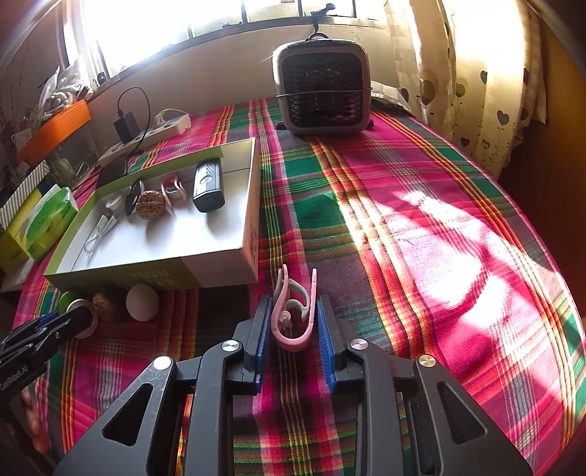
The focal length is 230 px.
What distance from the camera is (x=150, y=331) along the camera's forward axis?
12.6 cm

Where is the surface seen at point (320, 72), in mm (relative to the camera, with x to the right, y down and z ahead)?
(34, -202, 205)

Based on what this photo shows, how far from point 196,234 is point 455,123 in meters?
0.792

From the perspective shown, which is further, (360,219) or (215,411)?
(360,219)

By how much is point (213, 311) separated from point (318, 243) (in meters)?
0.085

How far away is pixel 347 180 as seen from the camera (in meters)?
0.201

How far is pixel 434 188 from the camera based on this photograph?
18.7cm

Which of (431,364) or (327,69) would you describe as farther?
(327,69)

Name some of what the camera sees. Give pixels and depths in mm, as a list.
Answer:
- grey fan heater (322, 88): 219 mm
- pink clip (293, 315): 122 mm

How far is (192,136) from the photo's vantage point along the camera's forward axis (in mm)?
355

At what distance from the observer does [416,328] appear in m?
0.107

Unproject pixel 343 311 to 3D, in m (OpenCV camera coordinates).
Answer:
(0.030, 0.038, 0.125)

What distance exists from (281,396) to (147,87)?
2.308 feet

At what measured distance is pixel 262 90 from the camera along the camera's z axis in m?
0.477

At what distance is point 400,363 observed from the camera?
0.223ft

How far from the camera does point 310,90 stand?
8.80 inches

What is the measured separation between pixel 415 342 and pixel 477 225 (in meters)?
0.129

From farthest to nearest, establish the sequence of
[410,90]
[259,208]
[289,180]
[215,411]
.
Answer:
[410,90], [289,180], [259,208], [215,411]
